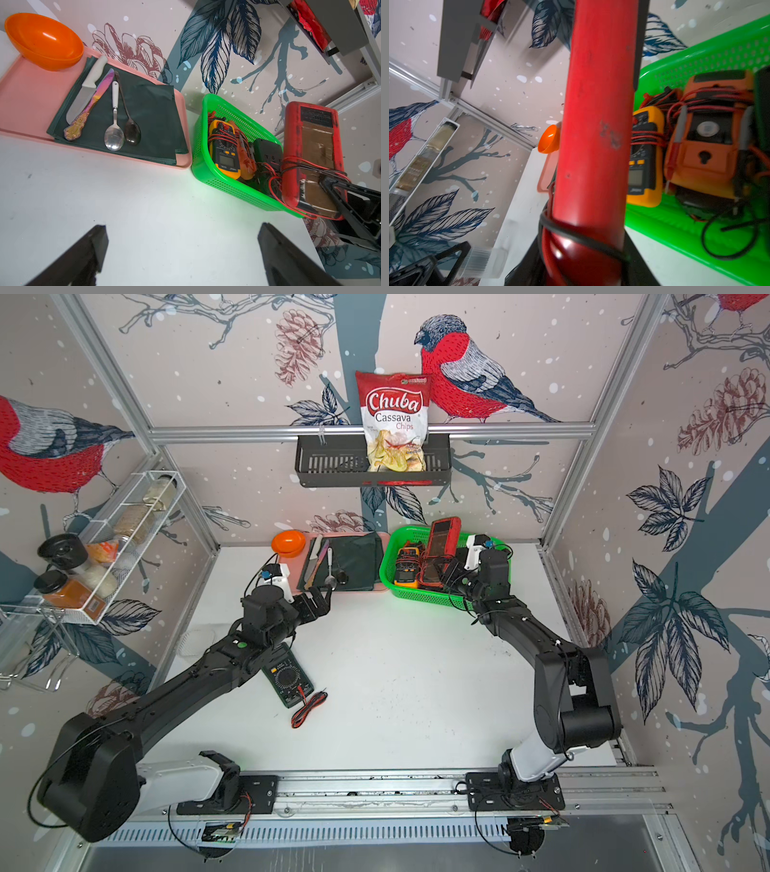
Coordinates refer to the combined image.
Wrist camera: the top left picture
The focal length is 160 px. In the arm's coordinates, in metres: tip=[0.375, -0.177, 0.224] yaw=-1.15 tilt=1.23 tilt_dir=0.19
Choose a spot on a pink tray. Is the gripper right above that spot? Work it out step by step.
Pink tray: pixel (19, 104)
Going straight down, the gripper lands at: (103, 261)
Gap right in the image: about -0.193 m
Gap up in the image: about 0.193 m
Image right, in the arm's axes = (cos(yaw), sin(yaw)) = (cos(-1.15), sin(-1.15)) = (0.408, -0.913)
Image up, in the arm's axes = (-sin(yaw), cos(yaw)) = (0.913, 0.408)
Move = gap right * image right + gap up * image up = -0.193 * (0.408, -0.913) + 0.193 * (0.913, 0.408) = (0.097, 0.255) m
New position = tip + move = (0.375, -0.177) + (0.097, 0.255) = (0.472, 0.078) m
Length of the move = sqrt(0.097^2 + 0.255^2) = 0.273 m
Lined up (within 0.02 m)? 0.273 >= 0.02, so no
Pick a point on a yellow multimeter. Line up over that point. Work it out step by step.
Yellow multimeter: pixel (227, 149)
Going straight down, the gripper lands at: (103, 261)
Gap right in the image: about 0.197 m
Gap up in the image: about 0.207 m
Image right, in the arm's axes = (cos(yaw), sin(yaw)) = (cos(-1.15), sin(-1.15)) = (0.408, -0.913)
Image up, in the arm's axes = (-sin(yaw), cos(yaw)) = (0.913, 0.408)
Move = gap right * image right + gap up * image up = 0.197 * (0.408, -0.913) + 0.207 * (0.913, 0.408) = (0.269, -0.095) m
New position = tip + move = (0.375, -0.177) + (0.269, -0.095) = (0.644, -0.272) m
Length of the move = sqrt(0.269^2 + (-0.095)^2) = 0.285 m
Lined up already (within 0.02 m)? 0.285 >= 0.02, so no
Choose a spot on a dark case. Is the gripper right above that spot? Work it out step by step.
Dark case: pixel (268, 150)
Going straight down, the gripper lands at: (103, 261)
Gap right in the image: about 0.353 m
Gap up in the image: about 0.250 m
Image right, in the arm's axes = (cos(yaw), sin(yaw)) = (cos(-1.15), sin(-1.15)) = (0.408, -0.913)
Image up, in the arm's axes = (-sin(yaw), cos(yaw)) = (0.913, 0.408)
Move = gap right * image right + gap up * image up = 0.353 * (0.408, -0.913) + 0.250 * (0.913, 0.408) = (0.372, -0.220) m
New position = tip + move = (0.375, -0.177) + (0.372, -0.220) = (0.747, -0.397) m
Length of the move = sqrt(0.372^2 + (-0.220)^2) = 0.432 m
Lined up (within 0.02 m)? 0.432 >= 0.02, so no
